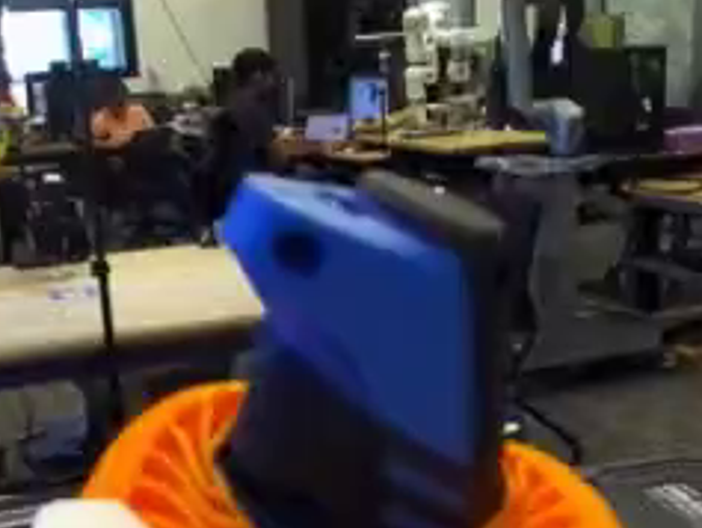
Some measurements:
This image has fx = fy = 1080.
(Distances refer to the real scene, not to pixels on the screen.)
(1) Measure the spot at pixel 57,354 to the spot at pixel 567,75, straight line. No need to be exact.
Solution: About 2.7 metres apart.
(2) How far apart are the spot at pixel 66,428 and the spot at pixel 614,238 in real space, point to point? No need to be exact.
Solution: Somewhere around 2.9 metres.
(3) Tell me the distance from the viewpoint to the spot at pixel 567,75. No need to be exact.
Solution: That's 4.0 metres.
(4) What's the difference between how far the spot at pixel 608,357 is and how far the spot at pixel 57,354 is from the camera? No need to be exact.
Solution: About 2.4 metres.
(5) Find the depth of the spot at pixel 66,428. No need to be exact.
Solution: The camera is 2.9 metres from the spot at pixel 66,428.
(6) which one closer to camera, the spot at pixel 596,396 or the spot at pixel 614,238?
Solution: The spot at pixel 596,396 is in front.
